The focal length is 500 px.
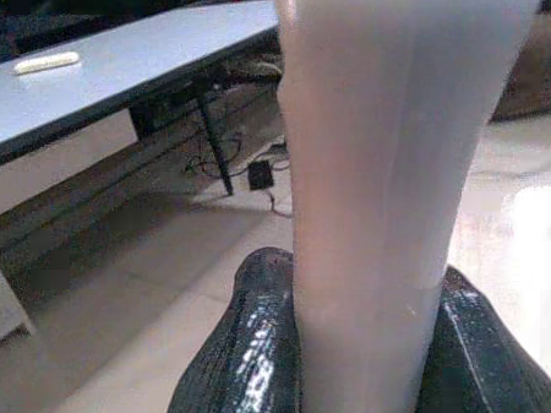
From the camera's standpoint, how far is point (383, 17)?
0.059m

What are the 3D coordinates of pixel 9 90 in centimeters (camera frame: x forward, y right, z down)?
(89.7, -45.5, -19.9)

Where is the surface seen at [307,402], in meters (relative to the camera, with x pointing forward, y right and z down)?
(0.073, 0.005, 0.029)

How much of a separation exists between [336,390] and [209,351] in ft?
0.062

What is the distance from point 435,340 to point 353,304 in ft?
0.063

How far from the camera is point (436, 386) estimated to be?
0.070 metres

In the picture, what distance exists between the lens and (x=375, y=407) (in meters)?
0.072

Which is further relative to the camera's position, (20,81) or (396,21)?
(20,81)

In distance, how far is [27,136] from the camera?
0.646 meters

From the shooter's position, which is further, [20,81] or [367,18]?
[20,81]

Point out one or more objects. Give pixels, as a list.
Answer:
- slim broom (404, 157)

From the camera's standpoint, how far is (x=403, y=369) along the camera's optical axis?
2.70 inches

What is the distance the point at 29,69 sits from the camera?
1.023 m

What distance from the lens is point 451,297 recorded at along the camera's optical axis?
0.241 feet

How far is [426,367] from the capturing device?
74 millimetres
